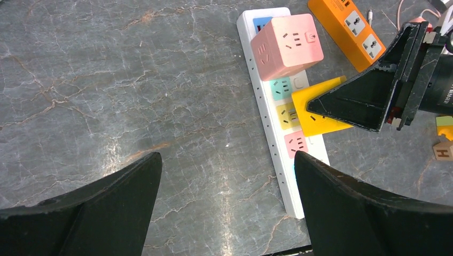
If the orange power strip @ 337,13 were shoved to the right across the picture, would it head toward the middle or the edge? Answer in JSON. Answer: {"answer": "the edge"}
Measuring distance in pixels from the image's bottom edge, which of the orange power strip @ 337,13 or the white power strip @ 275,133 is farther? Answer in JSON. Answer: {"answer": "the orange power strip"}
